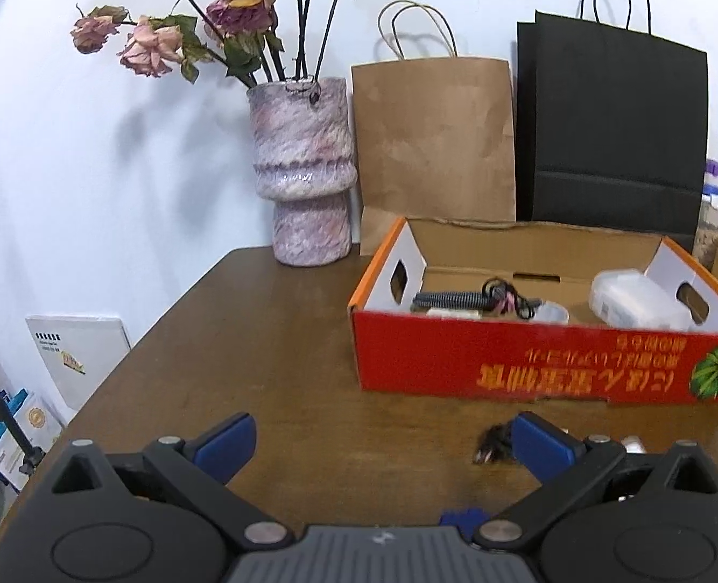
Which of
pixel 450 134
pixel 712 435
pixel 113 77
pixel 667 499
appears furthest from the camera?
pixel 113 77

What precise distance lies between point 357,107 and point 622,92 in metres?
0.341

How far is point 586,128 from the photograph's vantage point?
389 millimetres

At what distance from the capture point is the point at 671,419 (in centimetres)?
22.2

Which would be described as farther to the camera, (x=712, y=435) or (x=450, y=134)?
(x=450, y=134)

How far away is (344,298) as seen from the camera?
0.437 m

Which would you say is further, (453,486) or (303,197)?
(303,197)

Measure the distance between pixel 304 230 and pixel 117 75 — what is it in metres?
0.481

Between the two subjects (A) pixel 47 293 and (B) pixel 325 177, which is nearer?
(B) pixel 325 177

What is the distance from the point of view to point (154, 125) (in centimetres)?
58.0

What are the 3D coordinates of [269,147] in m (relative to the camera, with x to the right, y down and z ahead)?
(-0.108, -0.172, 0.451)

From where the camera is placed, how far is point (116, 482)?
0.067 meters

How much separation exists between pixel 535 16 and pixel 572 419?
1.396 ft

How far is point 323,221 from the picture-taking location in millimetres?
505

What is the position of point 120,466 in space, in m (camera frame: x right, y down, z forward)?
(-0.060, 0.042, 0.079)

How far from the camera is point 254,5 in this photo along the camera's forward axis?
308mm

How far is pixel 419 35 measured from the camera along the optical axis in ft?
1.540

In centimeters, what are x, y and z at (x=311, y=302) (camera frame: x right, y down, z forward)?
(-5.2, 1.2, 43.6)

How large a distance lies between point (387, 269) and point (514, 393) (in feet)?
0.499

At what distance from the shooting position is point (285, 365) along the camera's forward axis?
0.335m

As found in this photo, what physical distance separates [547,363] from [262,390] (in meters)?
0.214

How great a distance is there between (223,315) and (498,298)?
0.286 m

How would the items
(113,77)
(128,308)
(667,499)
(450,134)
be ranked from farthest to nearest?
(128,308) → (113,77) → (450,134) → (667,499)
